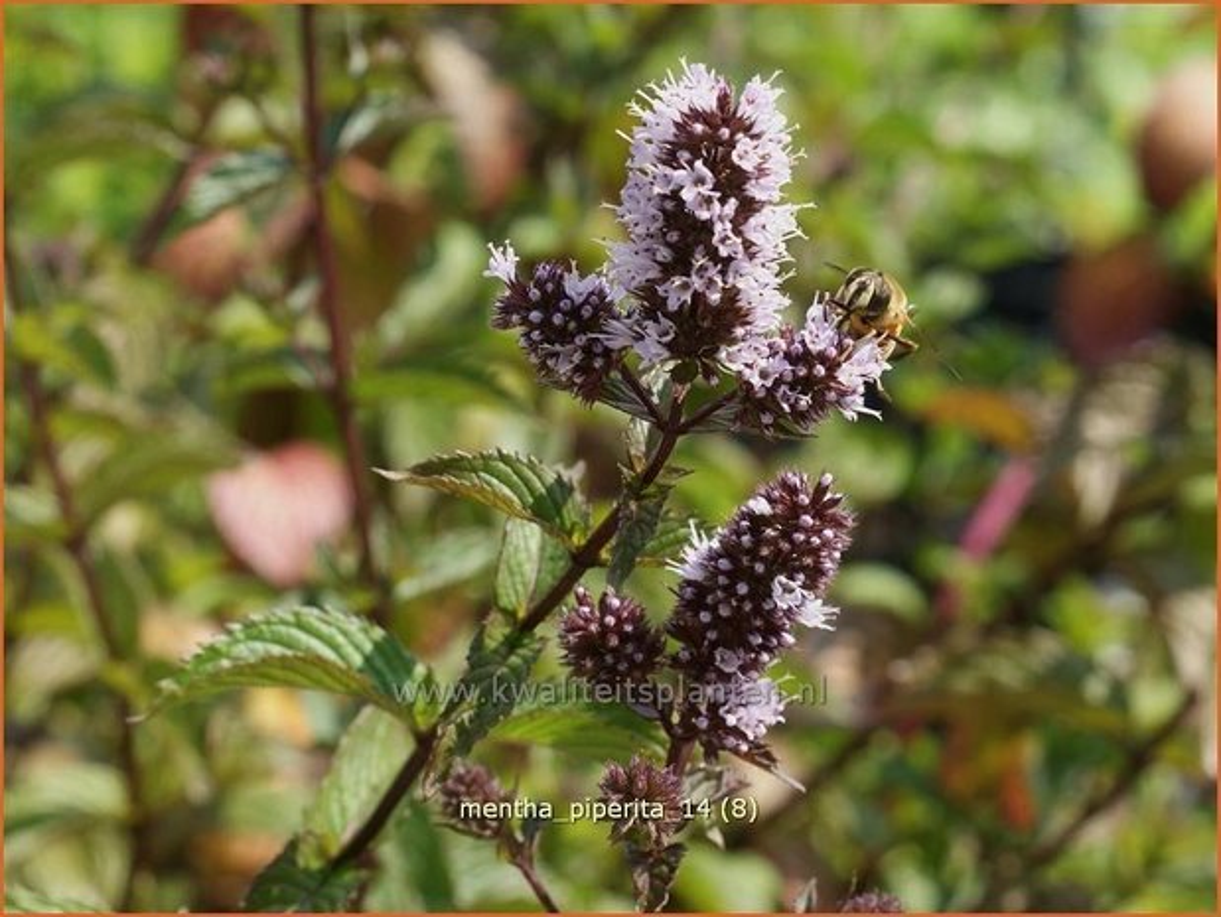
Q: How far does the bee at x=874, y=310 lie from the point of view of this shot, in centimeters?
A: 38.1 cm
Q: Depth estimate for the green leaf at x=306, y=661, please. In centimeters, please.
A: 37.7 cm
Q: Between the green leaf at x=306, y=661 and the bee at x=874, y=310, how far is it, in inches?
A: 3.8 in
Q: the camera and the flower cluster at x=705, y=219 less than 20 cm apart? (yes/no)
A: no
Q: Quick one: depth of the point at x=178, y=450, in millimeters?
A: 546 mm
